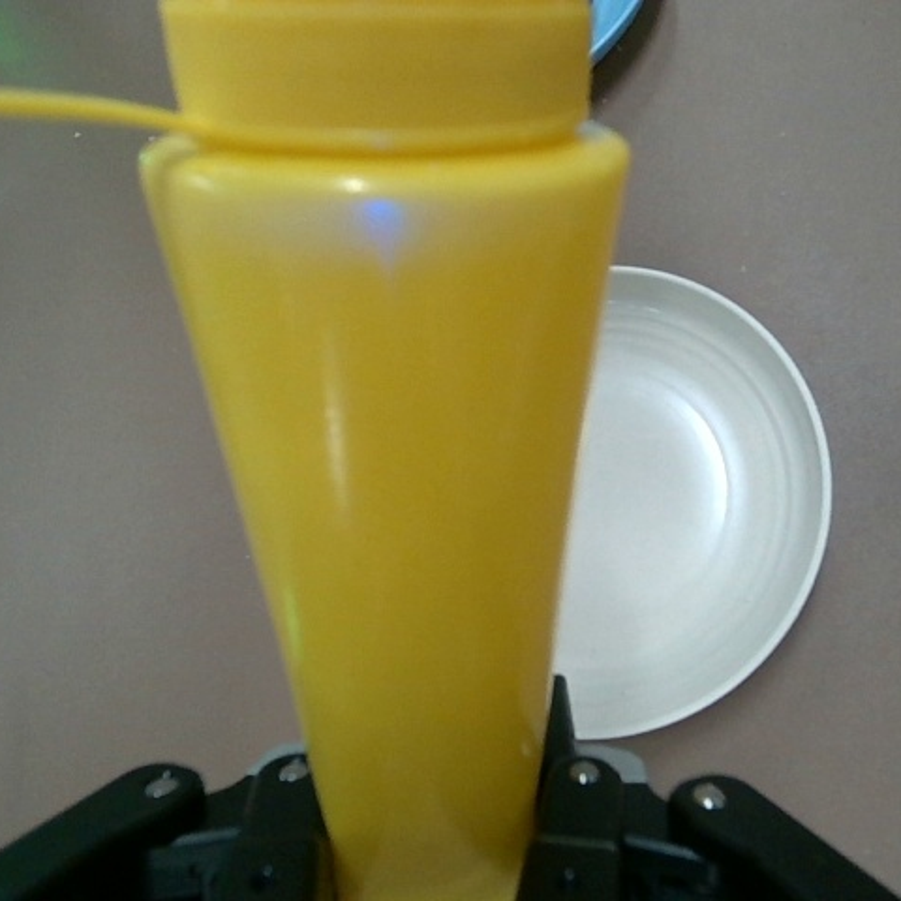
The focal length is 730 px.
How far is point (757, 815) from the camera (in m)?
0.10
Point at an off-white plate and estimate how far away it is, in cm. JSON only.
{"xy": [699, 520], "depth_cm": 29.9}
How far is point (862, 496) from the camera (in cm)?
28.8
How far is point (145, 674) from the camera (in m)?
0.38
